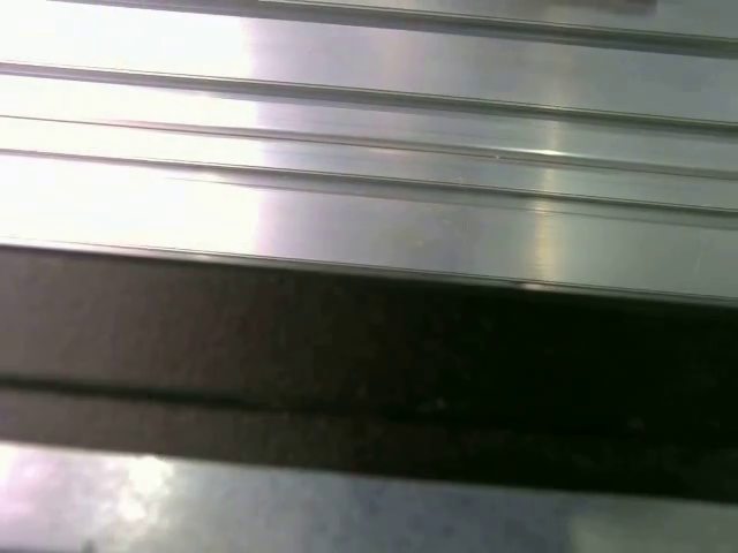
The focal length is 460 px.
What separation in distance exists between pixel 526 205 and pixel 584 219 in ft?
0.083

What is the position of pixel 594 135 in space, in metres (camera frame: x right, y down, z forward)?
(0.100, -0.065, 0.200)

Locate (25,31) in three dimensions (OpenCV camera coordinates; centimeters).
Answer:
(-15.2, -11.1, 20.1)

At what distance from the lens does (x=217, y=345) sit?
7.29 inches

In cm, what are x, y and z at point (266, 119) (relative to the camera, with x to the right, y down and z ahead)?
(-4.4, -7.2, 20.0)

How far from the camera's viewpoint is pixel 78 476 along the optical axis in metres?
0.176

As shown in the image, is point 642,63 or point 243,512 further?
point 642,63

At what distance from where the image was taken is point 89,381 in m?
0.182

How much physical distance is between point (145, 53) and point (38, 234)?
0.302ft

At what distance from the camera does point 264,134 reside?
20.0 centimetres

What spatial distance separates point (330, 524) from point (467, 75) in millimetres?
194

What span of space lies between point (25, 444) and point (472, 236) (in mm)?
199

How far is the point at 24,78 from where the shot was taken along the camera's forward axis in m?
0.200

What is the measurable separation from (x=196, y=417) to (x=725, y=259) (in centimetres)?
22.8

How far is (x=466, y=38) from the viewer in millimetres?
202

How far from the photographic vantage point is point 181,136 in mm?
200

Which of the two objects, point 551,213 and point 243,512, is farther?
point 551,213

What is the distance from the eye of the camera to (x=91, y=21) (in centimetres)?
20.1

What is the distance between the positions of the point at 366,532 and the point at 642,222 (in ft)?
0.561

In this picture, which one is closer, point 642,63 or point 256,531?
point 256,531

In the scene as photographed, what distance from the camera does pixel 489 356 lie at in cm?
18.9
